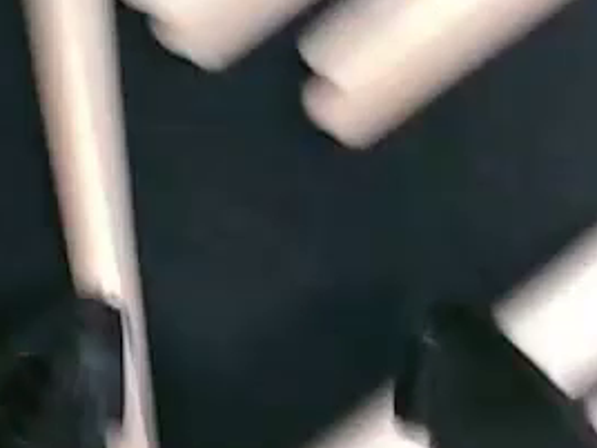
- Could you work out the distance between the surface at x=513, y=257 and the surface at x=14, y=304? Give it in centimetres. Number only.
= 6.7
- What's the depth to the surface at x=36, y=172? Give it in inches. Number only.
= 4.9
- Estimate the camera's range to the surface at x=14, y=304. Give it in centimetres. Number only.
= 13.7
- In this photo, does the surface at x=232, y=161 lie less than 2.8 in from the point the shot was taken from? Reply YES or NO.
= NO
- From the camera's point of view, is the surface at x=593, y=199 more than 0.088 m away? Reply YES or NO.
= YES
